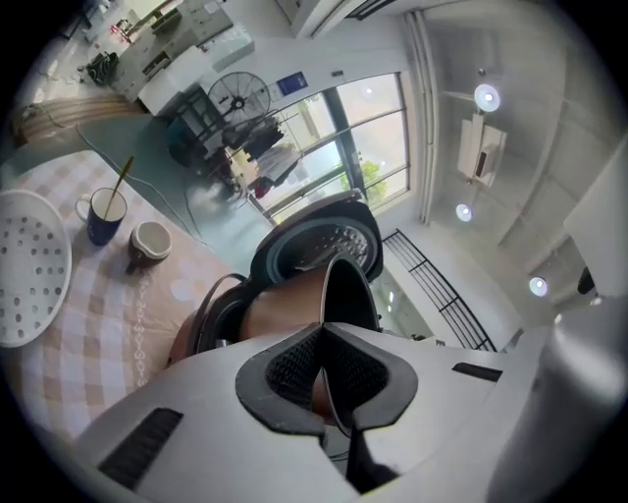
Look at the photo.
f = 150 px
distance from camera to the spot at (440, 225)?

about 4.45 metres

distance from camera to the spot at (299, 217)?

about 0.22 metres

distance from camera to the spot at (407, 139)?

about 3.04 metres

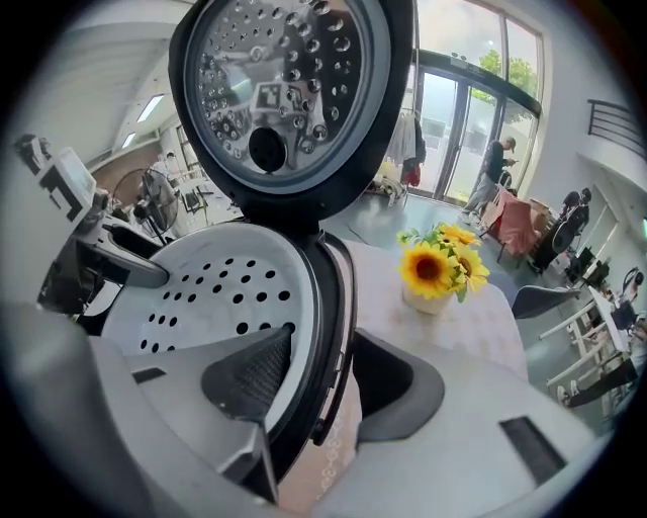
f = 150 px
distance from camera to the spot at (445, 274)?

about 0.20 metres

distance from camera to the spot at (414, 253)?

about 0.23 metres

distance from camera to the spot at (438, 332)?

about 0.24 metres

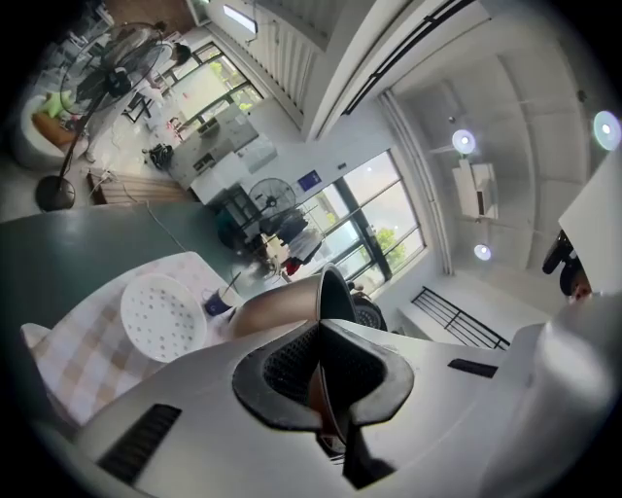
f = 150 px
distance from camera to the spot at (416, 328)?

about 3.69 metres

distance from camera to the spot at (441, 173)?

about 3.19 metres

distance from camera to the spot at (246, 149)?

about 2.21 metres

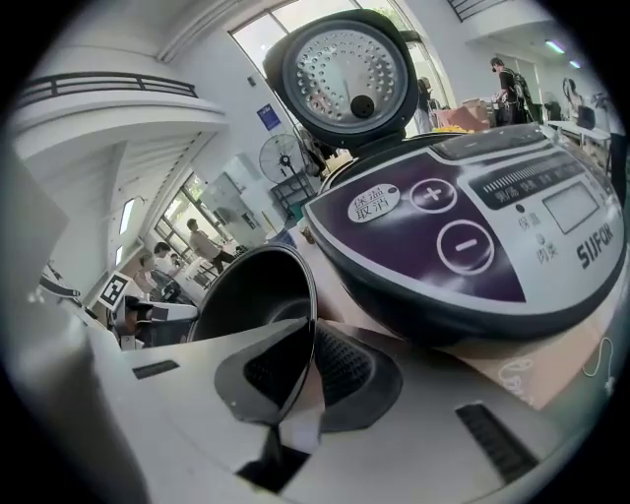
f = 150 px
distance from camera to the spot at (352, 139)?

about 0.25 metres

distance from camera to the spot at (235, 230)?

about 3.08 metres

distance from camera to the spot at (338, 151)?

about 2.37 metres

